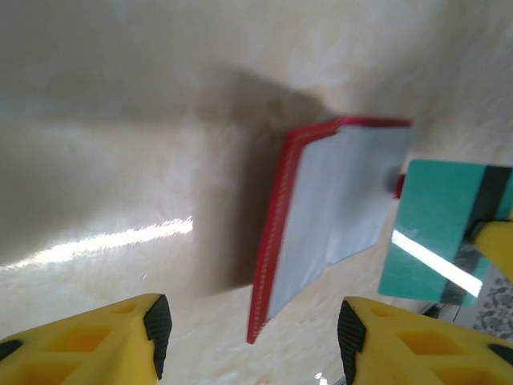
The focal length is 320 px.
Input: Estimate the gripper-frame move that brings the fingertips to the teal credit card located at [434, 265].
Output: 101 mm right, 40 mm down, 72 mm forward
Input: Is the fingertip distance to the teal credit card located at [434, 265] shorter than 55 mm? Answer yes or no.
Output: No
